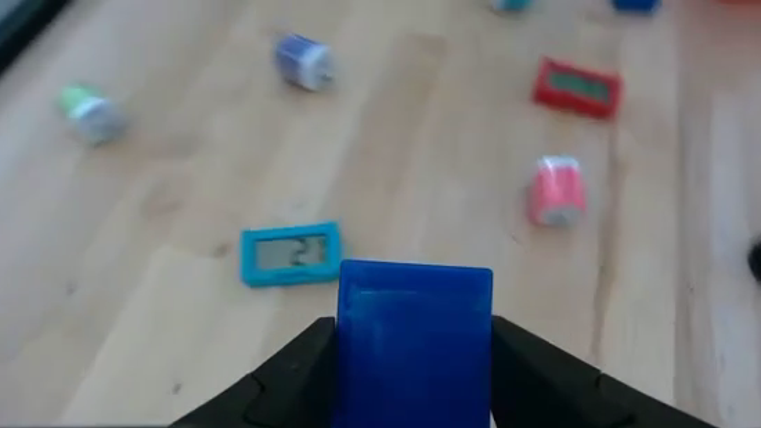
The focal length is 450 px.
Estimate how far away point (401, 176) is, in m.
0.319
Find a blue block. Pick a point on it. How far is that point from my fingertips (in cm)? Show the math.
Where the fingertips would meet: at (406, 333), depth ≈ 11.0 cm
Blue block: at (411, 414), depth ≈ 9.1 cm
Forward = object depth - fingertip depth = 9.1 - 11.0 = -1.9 cm
Right of the fingertips ≈ -0.1 cm
Down from the fingertips ≈ 1.4 cm
Total distance = sqrt(forward^2 + right^2 + down^2) = sqrt((-1.9)^2 + (-0.1)^2 + 1.4^2) = 2.4 cm
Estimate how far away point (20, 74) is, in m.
0.372
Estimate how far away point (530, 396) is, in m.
0.079
